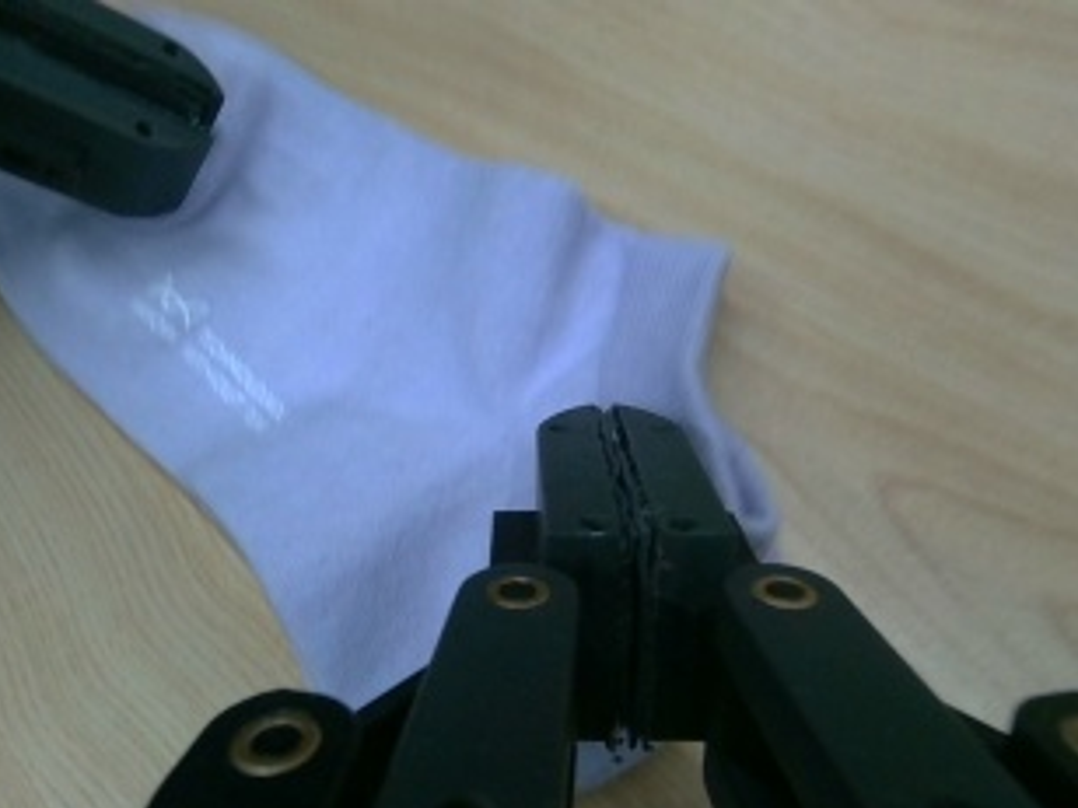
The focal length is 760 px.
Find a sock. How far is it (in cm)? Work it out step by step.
Location: (330, 334)
Opposite edges: (196, 496), (576, 193)
Apparent size = sqrt((576 - 196)**2 + (496 - 193)**2) = 486 px
Real size ~ 8.4 cm
Depth = focal length * real size / apparent size = 760 * 8.4 / 486 = 13.1 cm
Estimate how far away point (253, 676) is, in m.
0.114
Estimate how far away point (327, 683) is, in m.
0.096
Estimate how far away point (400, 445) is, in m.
0.112
